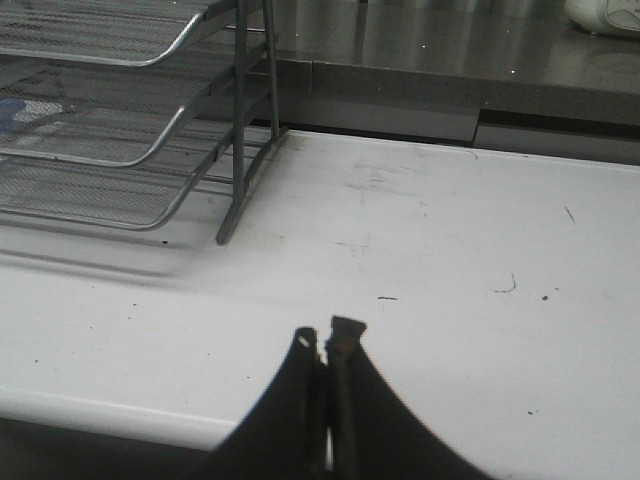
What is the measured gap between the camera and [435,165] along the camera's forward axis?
0.619 metres

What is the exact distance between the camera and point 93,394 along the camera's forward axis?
0.975 feet

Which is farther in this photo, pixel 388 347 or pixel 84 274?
pixel 84 274

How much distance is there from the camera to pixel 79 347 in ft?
1.073

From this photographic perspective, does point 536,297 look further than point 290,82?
No

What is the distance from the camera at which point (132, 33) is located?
426 mm

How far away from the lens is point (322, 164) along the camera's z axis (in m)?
0.601

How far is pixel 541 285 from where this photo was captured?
1.370ft

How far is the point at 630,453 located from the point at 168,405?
0.885 feet

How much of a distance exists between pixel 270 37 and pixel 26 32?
0.752ft

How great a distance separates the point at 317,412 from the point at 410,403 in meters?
0.238

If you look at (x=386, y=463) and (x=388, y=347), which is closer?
(x=386, y=463)

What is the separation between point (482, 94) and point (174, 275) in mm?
446

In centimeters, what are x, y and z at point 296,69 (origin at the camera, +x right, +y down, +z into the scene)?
(-2.6, -20.6, 64.1)

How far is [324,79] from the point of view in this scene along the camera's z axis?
64.3cm

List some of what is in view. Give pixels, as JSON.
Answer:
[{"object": "three-tier silver wire rack", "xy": [110, 120]}]

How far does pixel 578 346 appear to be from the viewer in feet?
1.171

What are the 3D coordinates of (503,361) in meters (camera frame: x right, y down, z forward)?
(0.128, 0.091, 0.340)
